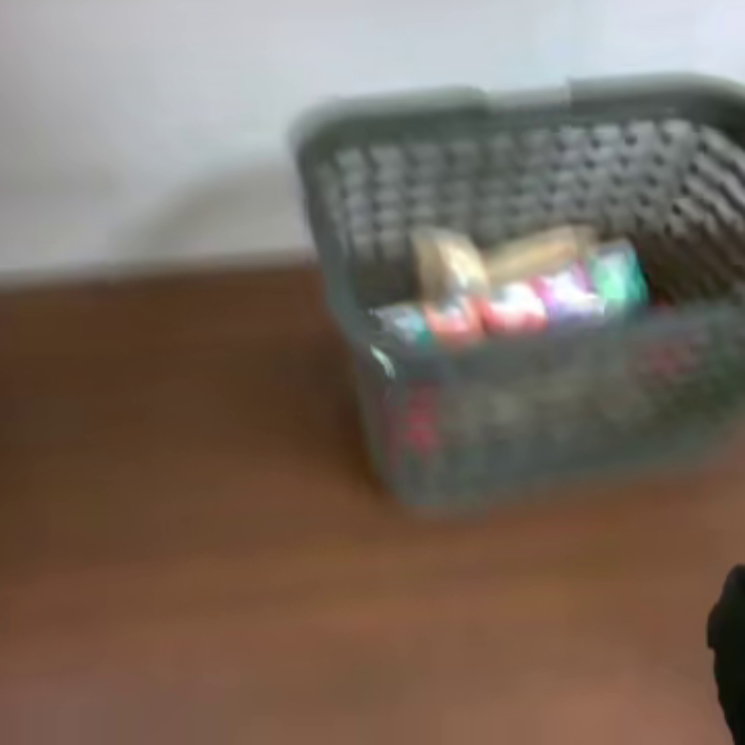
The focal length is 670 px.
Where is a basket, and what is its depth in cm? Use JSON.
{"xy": [669, 162], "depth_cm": 67.9}
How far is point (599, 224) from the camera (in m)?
0.719
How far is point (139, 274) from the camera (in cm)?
84.3
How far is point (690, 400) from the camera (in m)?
0.556
